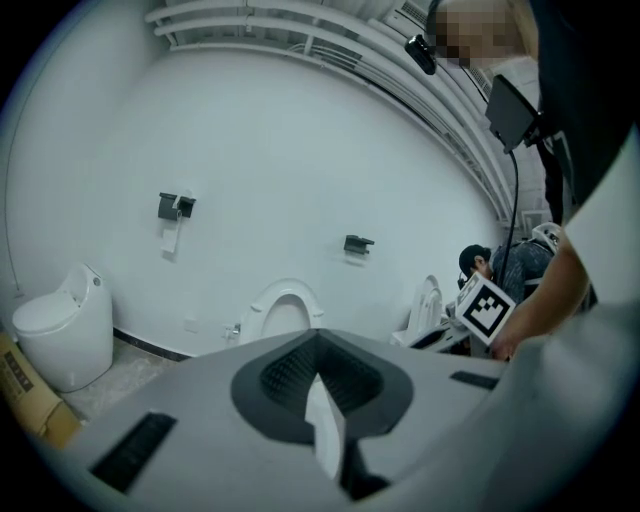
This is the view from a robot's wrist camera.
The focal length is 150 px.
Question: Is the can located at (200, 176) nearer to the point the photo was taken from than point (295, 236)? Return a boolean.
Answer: can not found

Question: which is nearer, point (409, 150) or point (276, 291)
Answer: point (276, 291)

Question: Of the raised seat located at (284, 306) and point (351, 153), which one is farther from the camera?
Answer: point (351, 153)

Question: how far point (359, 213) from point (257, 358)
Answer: approx. 106.4 cm

